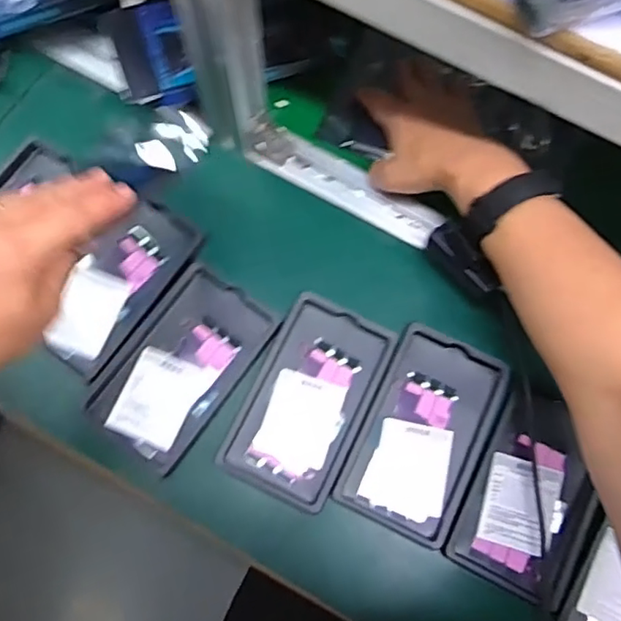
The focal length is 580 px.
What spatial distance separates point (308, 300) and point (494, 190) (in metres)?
0.17

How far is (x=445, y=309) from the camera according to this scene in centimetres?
52.2

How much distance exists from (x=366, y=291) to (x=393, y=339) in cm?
7.3

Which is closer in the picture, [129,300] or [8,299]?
[8,299]

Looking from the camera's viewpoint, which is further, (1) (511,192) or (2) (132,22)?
(2) (132,22)

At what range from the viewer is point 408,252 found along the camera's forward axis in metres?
0.53

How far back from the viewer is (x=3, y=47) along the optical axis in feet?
1.82

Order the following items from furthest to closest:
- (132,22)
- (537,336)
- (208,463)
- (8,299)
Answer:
(132,22) → (208,463) → (537,336) → (8,299)

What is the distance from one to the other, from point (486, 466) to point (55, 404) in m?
0.35

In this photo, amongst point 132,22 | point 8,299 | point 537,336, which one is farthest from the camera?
point 132,22

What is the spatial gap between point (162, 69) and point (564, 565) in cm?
52.2

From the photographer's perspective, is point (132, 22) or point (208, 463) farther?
point (132, 22)

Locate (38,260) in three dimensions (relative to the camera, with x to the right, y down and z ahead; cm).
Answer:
(-14.7, -2.7, 31.4)

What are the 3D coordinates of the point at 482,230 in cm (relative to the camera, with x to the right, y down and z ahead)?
(12.9, -6.0, 43.2)

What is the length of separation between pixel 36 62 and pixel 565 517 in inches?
24.38

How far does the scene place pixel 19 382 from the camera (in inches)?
18.48

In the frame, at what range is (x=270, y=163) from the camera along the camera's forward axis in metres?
0.54

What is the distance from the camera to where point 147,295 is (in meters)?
0.49

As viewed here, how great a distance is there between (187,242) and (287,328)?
11.7 cm

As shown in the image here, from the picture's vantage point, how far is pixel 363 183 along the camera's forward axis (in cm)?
53.8

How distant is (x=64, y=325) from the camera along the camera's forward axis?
1.575ft

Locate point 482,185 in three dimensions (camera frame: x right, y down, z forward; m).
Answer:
(0.128, -0.093, 0.431)

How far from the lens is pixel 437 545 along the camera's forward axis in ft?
1.43
